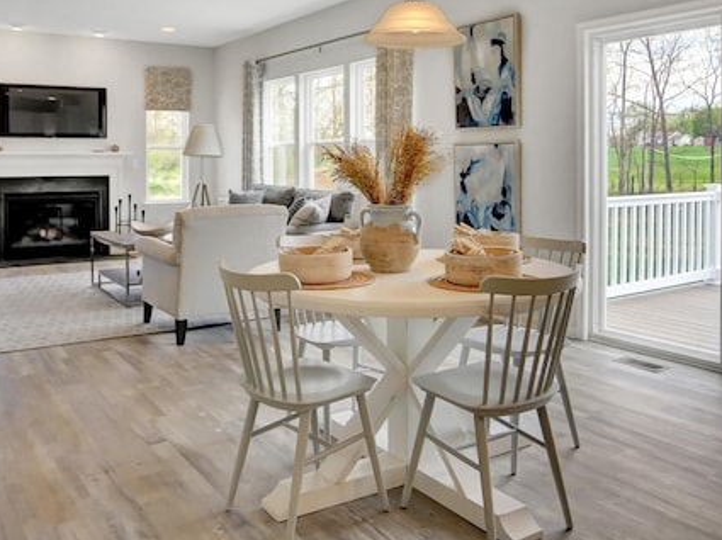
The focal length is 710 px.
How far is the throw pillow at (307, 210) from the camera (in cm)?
627.9
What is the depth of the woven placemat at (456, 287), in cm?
233.8
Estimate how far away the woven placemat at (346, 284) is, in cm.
236.9
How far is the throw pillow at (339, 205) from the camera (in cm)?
648.8
